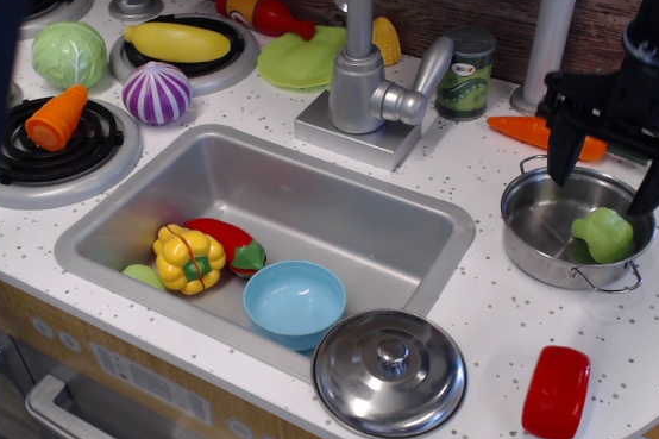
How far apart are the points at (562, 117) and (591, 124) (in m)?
0.018
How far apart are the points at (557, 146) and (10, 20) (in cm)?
35.2
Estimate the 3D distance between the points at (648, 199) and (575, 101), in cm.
7.1
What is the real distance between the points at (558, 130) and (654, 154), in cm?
5.4
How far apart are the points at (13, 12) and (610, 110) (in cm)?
33.6
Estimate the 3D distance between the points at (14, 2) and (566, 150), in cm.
35.3
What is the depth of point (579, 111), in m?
0.416
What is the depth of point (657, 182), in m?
0.407
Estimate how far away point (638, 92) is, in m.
0.377
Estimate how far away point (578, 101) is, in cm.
41.5
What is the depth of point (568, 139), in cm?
42.1
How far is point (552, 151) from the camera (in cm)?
43.4
